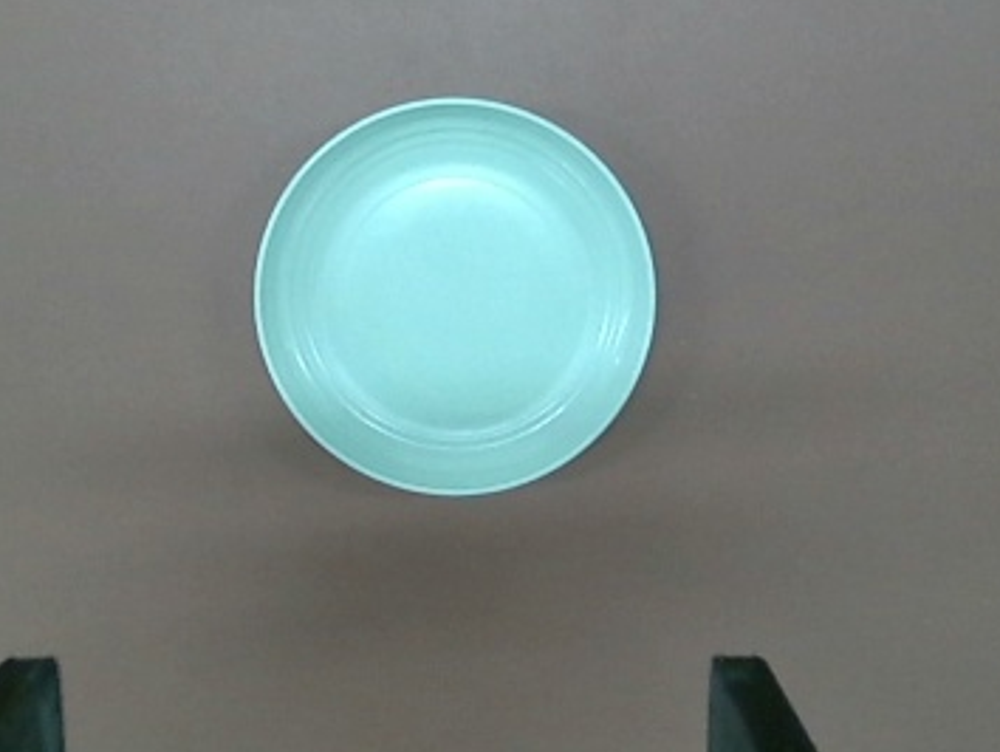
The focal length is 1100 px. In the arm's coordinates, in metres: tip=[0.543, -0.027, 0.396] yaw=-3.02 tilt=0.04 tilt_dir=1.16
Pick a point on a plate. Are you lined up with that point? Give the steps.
Plate: pixel (453, 275)
Where the gripper would land: (454, 293)
Offset right in the picture ≈ 0.000 m
Offset up in the picture ≈ 0.009 m
Picture right, in the arm's axes = (cos(yaw), sin(yaw)) = (cos(-3.02), sin(-3.02)) = (-0.993, -0.121)
Picture up, in the arm's axes = (-sin(yaw), cos(yaw)) = (0.121, -0.993)
Move = offset right × picture right + offset up × picture up = 0.000 × (-0.993, -0.121) + 0.009 × (0.121, -0.993) = (0.001, -0.009) m
New position = tip + move = (0.543, -0.027) + (0.001, -0.009) = (0.544, -0.036) m
Distance to move = √(0.001² + (-0.009)²) = 0.009 m
Lined up (within 0.02 m)? 0.009 < 0.02, so yes
